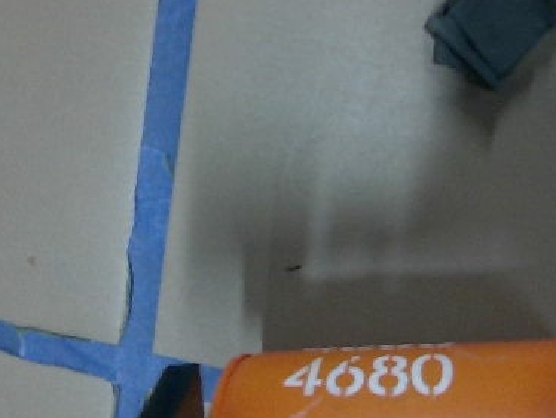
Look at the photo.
Question: If the image is split into two equal columns numbered 0 and 1 from the left, which holds the black connector, column 0 or column 1?
Answer: Column 1.

Question: Viewed upside down, would the black connector look higher in the photo than the orange cylinder near (519, 412)?
Answer: No.

